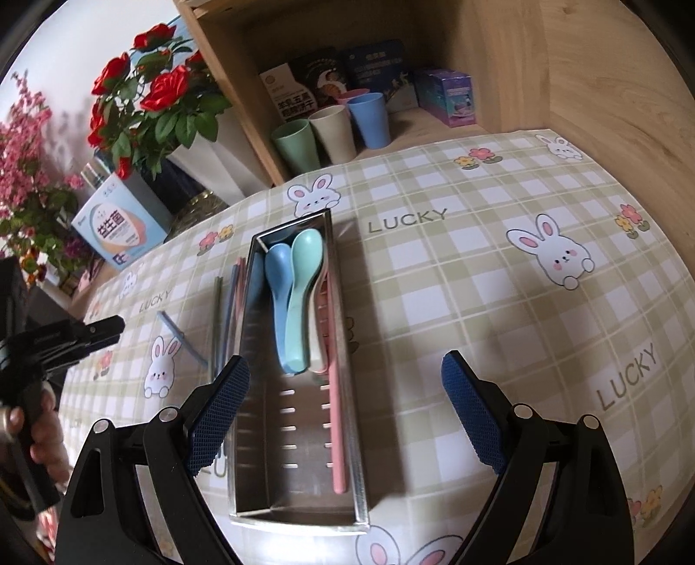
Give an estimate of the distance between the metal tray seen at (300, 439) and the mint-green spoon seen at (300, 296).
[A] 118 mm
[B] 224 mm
A
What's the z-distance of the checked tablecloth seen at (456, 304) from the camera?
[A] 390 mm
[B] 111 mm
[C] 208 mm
C
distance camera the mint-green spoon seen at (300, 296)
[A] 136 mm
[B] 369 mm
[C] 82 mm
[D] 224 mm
D
